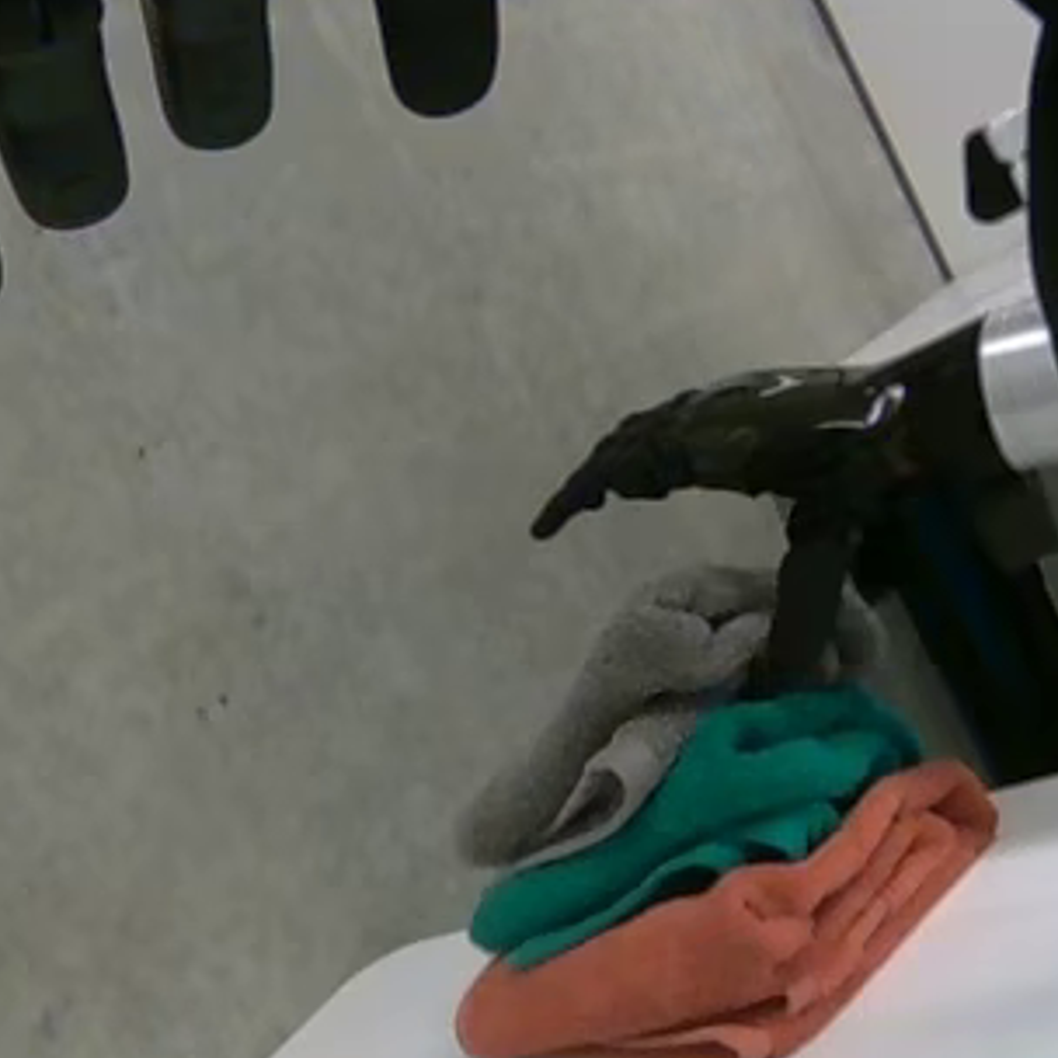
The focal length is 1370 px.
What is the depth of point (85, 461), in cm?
90.7
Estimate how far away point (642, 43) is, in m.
1.837
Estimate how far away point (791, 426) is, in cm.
54.9
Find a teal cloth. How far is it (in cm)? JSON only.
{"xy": [763, 774], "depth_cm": 55.2}
